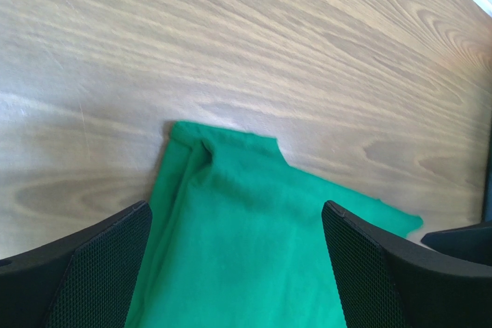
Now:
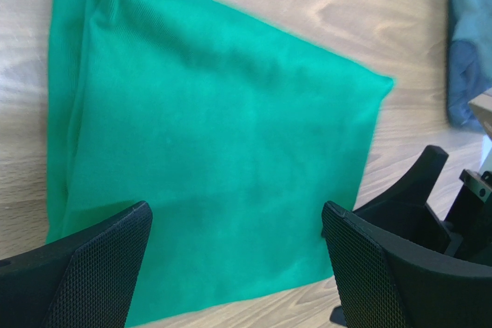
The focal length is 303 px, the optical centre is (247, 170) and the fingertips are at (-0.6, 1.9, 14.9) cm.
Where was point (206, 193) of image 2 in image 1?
[243, 312]
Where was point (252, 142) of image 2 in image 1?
[288, 268]
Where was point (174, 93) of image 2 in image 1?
[234, 231]
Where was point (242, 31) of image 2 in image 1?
[297, 188]
